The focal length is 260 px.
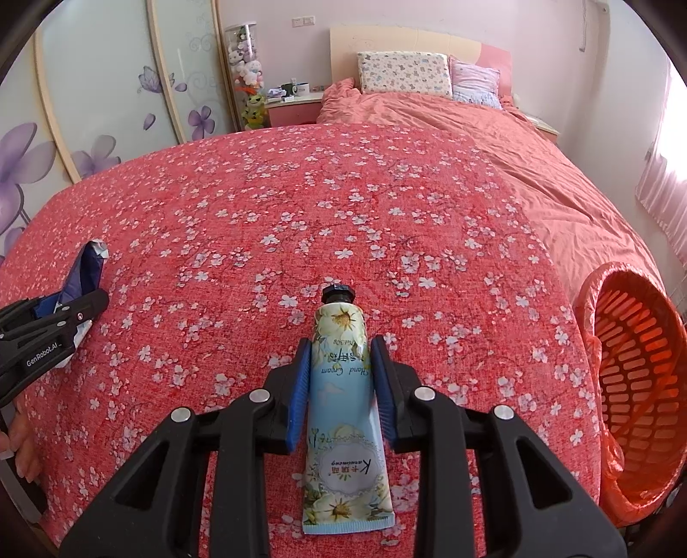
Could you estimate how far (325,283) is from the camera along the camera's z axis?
156 millimetres

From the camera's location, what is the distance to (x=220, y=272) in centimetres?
16.5

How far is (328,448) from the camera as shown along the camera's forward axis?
78mm

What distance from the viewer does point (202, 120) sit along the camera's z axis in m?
1.432

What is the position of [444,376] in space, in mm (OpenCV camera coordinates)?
(50, 48, 118)

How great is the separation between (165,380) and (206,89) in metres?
2.106

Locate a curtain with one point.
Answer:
(661, 193)

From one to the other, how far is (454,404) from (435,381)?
2.05 inches

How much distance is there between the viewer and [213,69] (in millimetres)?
1359

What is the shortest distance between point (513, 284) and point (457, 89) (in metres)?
2.037

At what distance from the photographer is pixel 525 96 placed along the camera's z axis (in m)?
1.531

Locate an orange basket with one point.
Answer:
[639,386]

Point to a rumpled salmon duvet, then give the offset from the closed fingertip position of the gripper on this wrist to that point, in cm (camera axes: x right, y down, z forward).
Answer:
(493,124), offset (88.8, -95.5, 104.9)

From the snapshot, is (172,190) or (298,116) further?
(298,116)

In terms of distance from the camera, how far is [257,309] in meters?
0.146

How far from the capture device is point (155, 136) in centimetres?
103.3

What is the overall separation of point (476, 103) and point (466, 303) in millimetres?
2032

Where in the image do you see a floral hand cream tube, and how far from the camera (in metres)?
[343,413], 0.086 metres

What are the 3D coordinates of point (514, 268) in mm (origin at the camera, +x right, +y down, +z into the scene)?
(122, -8, 160)

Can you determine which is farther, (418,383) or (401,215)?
(401,215)

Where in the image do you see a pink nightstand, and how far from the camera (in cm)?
(292, 107), 155.0 cm

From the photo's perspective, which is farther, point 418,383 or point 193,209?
point 193,209
